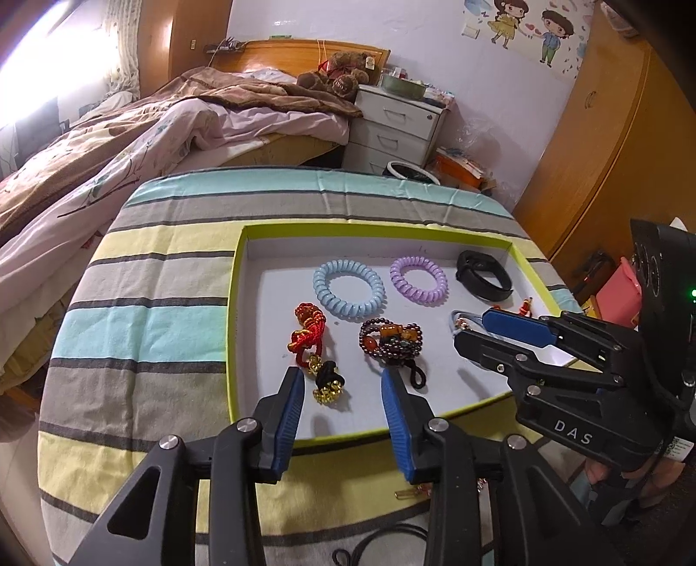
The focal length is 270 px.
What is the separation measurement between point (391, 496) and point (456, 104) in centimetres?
169.7

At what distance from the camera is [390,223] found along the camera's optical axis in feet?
0.910

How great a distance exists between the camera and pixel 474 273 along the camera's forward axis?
0.722 ft

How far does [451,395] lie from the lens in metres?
0.161

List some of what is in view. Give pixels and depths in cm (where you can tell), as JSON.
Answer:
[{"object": "black cord", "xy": [383, 544]}, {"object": "black wristband", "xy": [485, 276]}, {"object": "wooden wardrobe", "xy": [609, 152]}, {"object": "striped cloth", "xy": [152, 314], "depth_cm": 15.2}, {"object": "dark bead bracelet", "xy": [391, 337]}, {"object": "blue coil tie", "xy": [349, 288]}]

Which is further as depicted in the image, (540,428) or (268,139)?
(268,139)

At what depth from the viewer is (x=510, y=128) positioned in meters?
1.060

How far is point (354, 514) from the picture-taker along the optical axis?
0.356 ft

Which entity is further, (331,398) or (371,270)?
(371,270)

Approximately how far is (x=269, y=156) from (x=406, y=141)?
632 mm

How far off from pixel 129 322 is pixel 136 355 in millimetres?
29

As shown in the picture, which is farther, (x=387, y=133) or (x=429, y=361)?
(x=387, y=133)

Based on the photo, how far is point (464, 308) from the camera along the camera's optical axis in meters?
0.215

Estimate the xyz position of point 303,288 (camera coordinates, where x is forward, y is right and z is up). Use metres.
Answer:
(0.194, -0.030, 0.012)

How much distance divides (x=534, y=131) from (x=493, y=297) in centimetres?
156.9

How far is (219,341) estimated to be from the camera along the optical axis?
0.155 meters

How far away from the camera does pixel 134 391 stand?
4.59 inches

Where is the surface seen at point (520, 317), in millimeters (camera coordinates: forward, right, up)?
(158, 122, -9)
